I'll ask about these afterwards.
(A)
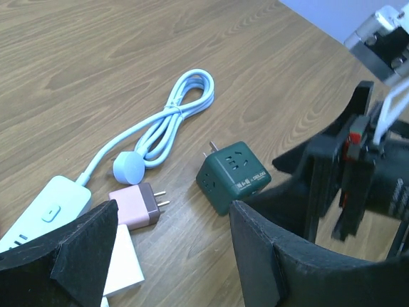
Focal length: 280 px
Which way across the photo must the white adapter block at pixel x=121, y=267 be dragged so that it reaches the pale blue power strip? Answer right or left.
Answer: left
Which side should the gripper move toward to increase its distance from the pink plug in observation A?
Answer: right
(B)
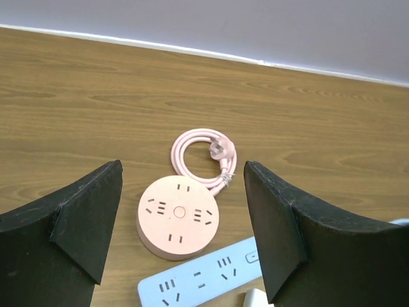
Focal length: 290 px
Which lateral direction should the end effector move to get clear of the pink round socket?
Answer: right
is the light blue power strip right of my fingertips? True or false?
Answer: True.
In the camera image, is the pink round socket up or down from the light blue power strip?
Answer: up
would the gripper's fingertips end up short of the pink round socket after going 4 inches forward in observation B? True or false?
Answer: False.
